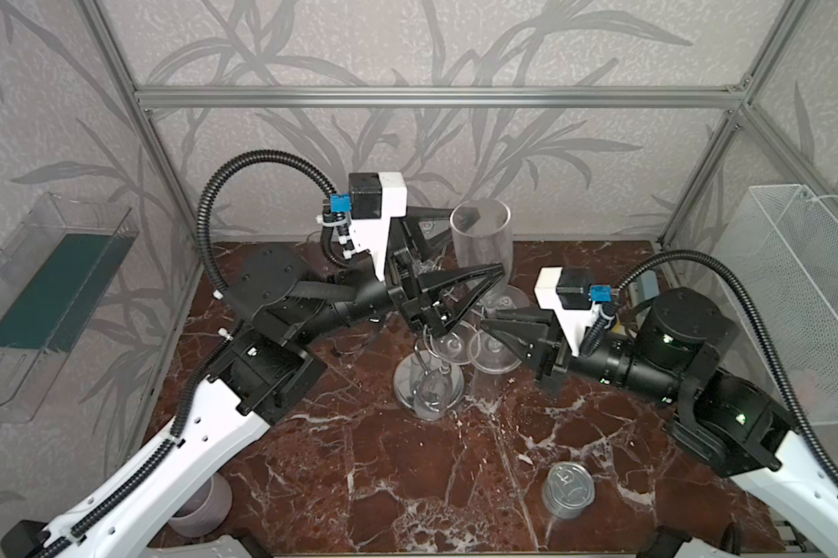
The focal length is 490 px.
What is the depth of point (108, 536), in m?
0.385
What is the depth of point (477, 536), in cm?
80.3
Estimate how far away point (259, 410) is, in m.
0.442
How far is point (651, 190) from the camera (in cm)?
117.5
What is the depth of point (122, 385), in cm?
94.5
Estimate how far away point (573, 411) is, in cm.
94.6
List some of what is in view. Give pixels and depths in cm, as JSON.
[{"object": "green mat in tray", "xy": [64, 291], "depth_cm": 65.4}, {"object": "aluminium frame crossbar", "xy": [145, 97], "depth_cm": 95.9}]
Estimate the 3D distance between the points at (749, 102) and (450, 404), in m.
0.831
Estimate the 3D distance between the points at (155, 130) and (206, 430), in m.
0.819
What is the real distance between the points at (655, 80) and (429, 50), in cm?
45.1
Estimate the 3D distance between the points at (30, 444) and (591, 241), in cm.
120.0
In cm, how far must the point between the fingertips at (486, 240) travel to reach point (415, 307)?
9.9
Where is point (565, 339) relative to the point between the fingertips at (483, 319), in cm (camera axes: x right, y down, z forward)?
6.9, 1.4, -7.6
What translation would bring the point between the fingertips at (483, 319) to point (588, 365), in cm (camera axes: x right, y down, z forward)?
9.8, 4.1, -5.9
